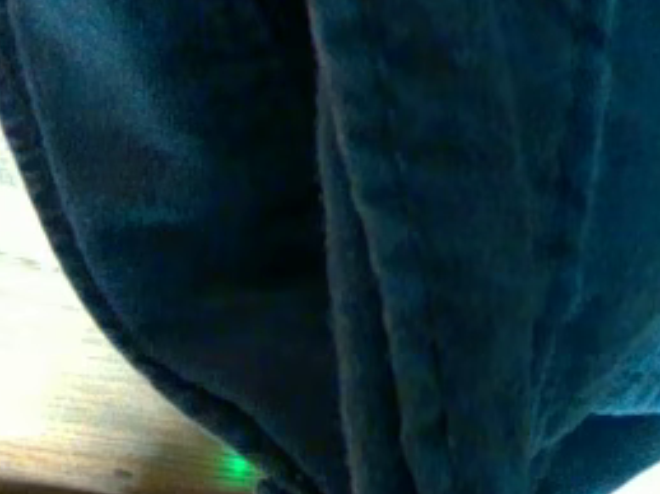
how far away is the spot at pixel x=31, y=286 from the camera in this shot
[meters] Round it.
Roughly 0.27 m
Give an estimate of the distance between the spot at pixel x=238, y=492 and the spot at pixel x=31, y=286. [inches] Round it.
Roughly 5 in
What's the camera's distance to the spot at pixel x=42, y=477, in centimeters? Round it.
Roughly 33 cm
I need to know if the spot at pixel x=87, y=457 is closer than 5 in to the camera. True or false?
False
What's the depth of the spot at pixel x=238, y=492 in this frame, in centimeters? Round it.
Roughly 33 cm
